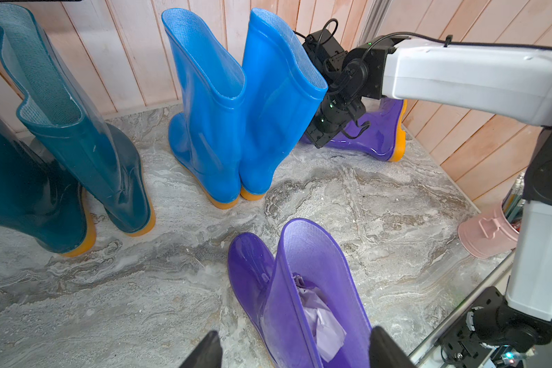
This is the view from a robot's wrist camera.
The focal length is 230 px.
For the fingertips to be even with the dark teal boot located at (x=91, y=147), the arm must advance 16.2 centimeters.
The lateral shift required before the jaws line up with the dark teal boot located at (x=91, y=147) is 19.8 centimeters to the left.
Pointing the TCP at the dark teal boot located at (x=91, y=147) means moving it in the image up.
